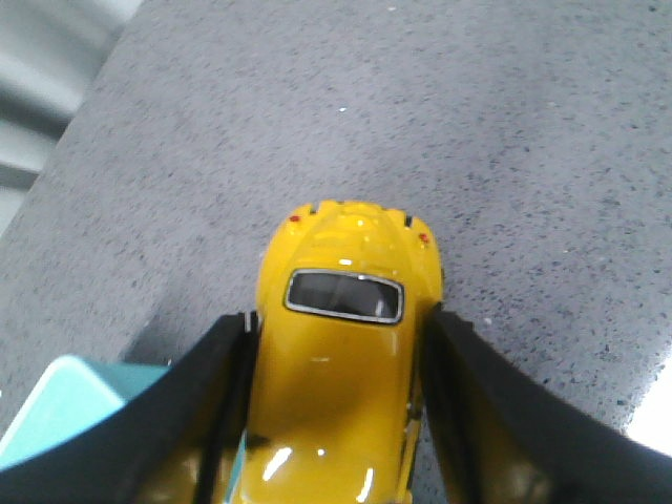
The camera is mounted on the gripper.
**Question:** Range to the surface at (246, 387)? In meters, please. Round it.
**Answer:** About 0.11 meters from the camera.

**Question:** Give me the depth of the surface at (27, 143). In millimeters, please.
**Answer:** I'd say 416 millimeters.

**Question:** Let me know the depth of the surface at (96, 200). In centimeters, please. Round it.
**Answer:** The camera is 39 centimeters from the surface at (96, 200).

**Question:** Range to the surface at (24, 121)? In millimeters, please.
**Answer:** 416 millimeters from the camera.

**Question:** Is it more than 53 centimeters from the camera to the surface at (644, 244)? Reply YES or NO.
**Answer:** NO

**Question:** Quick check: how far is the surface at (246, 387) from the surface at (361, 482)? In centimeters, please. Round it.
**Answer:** Close to 3 centimeters.

